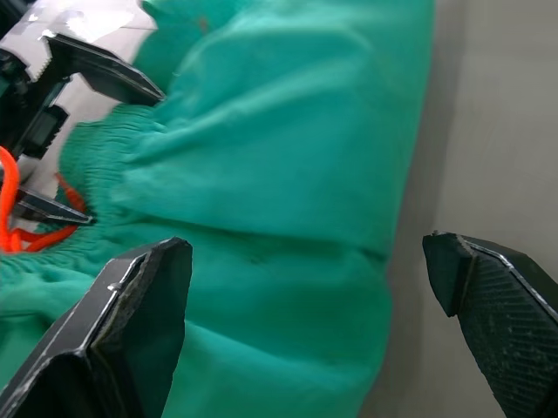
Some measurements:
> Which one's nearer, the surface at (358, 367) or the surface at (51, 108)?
The surface at (358, 367), I think.
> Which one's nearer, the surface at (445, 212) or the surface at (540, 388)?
The surface at (540, 388), I think.
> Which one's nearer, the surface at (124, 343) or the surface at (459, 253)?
The surface at (124, 343), I think.
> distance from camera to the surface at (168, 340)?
It's roughly 7.6 centimetres from the lens.
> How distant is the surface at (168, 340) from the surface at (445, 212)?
About 9.2 centimetres.
